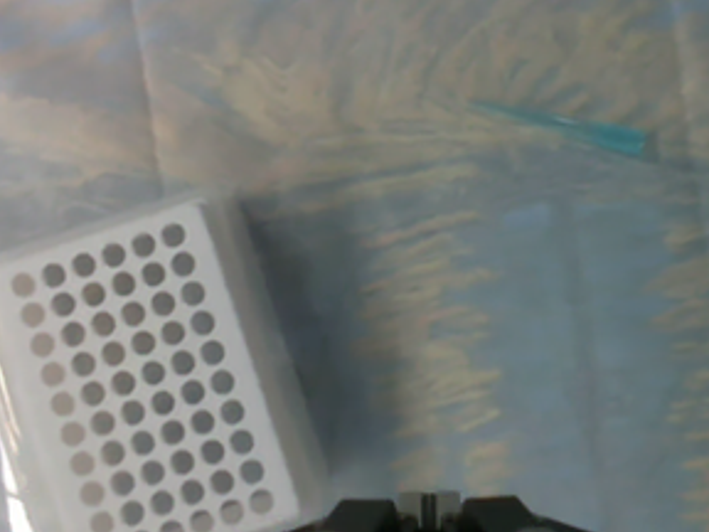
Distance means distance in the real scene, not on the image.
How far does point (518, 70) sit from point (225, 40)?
115 millimetres

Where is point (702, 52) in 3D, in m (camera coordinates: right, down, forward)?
(0.136, -0.083, 0.422)

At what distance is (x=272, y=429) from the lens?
1.256ft

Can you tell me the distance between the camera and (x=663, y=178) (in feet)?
1.393

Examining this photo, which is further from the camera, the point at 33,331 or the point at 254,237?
the point at 254,237

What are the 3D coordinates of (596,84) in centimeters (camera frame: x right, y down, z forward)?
(9.5, -7.1, 42.5)

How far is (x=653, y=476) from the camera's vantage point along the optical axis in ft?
1.408

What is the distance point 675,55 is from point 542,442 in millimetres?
160

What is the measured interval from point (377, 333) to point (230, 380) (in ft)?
0.243

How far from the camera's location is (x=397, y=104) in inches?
17.01

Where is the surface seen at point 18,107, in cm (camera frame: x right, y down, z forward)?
(-13.0, -6.2, 44.2)

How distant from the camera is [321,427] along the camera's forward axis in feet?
1.440

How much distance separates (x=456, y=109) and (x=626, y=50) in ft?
0.231

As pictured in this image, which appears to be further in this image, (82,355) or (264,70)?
(264,70)

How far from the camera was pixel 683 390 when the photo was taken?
42.7 cm

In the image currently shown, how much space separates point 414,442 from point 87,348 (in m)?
0.130

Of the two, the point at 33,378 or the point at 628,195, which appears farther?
the point at 628,195

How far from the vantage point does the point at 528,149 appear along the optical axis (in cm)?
42.9

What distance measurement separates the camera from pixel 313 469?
0.415m

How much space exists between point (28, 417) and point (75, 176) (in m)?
0.099

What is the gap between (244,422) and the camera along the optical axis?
383 millimetres
